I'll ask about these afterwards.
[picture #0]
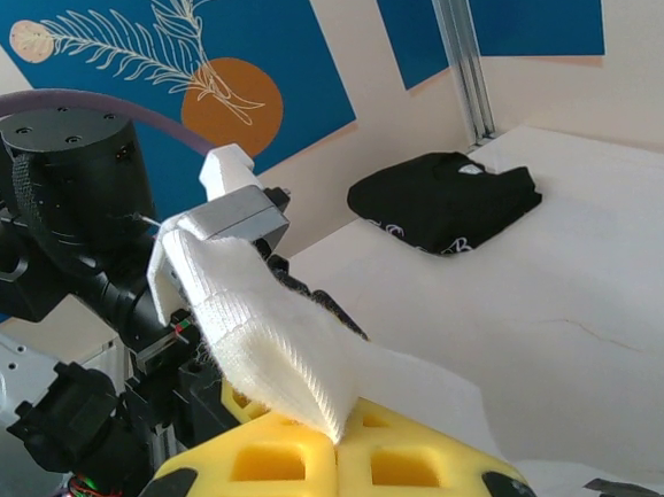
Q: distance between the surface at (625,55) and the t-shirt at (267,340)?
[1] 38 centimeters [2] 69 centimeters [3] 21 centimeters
[2] 69 centimeters
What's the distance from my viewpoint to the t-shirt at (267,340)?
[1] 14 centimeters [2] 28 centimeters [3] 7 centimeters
[3] 7 centimeters
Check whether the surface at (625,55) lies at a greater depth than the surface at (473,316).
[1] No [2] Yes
[2] Yes
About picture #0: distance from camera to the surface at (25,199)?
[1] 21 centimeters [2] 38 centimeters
[1] 21 centimeters
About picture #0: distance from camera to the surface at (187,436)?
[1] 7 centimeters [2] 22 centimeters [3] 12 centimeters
[2] 22 centimeters
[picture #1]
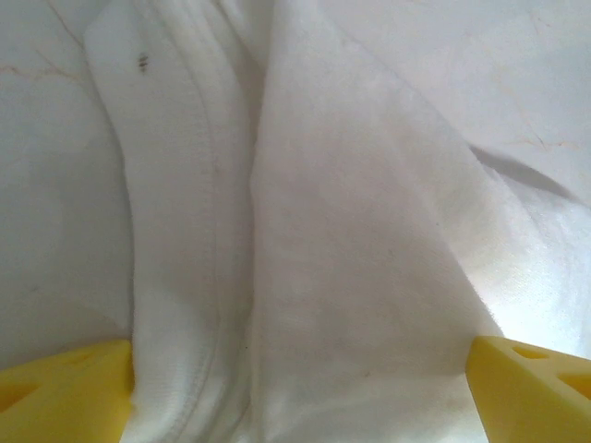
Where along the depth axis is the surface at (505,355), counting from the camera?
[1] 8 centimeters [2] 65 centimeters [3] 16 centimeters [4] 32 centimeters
[1] 8 centimeters
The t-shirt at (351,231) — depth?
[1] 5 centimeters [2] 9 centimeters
[2] 9 centimeters
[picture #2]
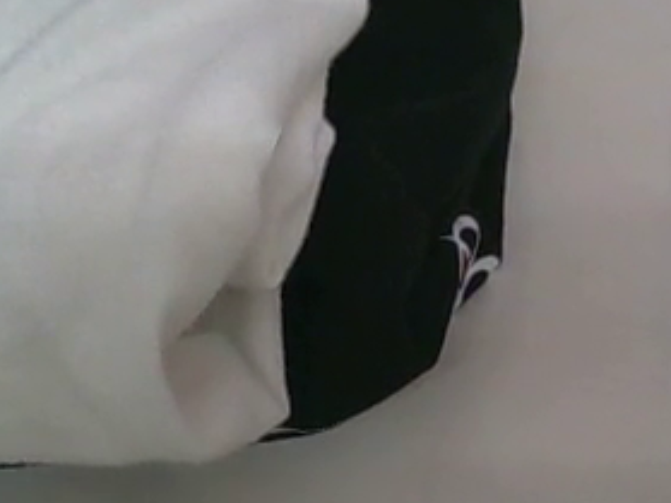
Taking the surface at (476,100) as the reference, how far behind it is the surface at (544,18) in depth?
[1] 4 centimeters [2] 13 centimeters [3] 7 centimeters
[3] 7 centimeters
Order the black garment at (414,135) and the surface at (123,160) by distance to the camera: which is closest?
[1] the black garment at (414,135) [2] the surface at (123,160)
[2] the surface at (123,160)
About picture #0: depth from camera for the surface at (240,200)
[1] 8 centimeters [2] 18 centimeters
[2] 18 centimeters
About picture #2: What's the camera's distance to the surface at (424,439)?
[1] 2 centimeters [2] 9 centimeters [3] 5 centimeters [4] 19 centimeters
[4] 19 centimeters
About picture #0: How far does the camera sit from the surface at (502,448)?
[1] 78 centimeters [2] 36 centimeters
[2] 36 centimeters
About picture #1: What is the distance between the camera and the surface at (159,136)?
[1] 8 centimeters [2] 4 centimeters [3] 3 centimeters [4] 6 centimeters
[1] 8 centimeters
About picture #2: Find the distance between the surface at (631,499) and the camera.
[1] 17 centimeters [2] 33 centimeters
[1] 17 centimeters
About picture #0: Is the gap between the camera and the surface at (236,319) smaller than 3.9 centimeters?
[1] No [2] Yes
[1] No
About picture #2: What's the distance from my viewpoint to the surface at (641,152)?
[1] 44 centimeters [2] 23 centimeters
[2] 23 centimeters
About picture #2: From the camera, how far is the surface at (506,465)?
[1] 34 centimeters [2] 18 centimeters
[2] 18 centimeters
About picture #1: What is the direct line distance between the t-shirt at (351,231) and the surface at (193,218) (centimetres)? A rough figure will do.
4 centimeters.
